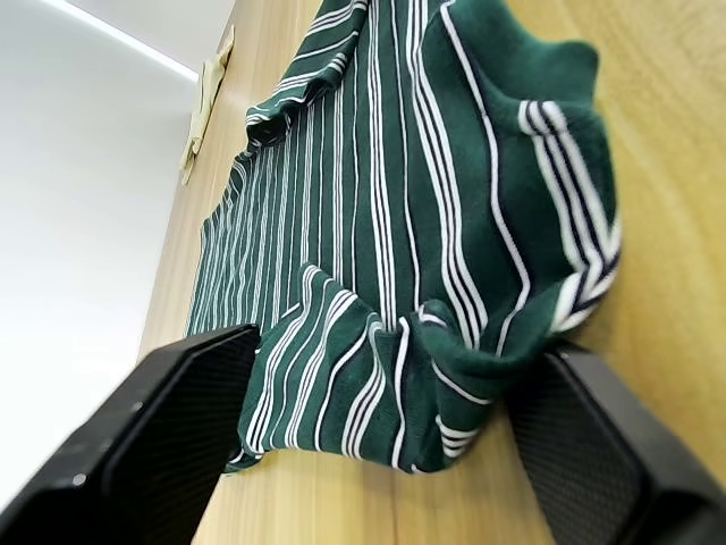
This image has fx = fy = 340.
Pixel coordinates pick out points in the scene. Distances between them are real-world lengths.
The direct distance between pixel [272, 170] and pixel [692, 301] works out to 27.1 cm.
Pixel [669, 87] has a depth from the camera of 7.6 cm.
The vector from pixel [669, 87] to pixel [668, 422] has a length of 7.2 cm.
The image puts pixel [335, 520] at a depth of 13.3 cm.
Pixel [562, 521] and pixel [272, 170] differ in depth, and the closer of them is pixel [562, 521].
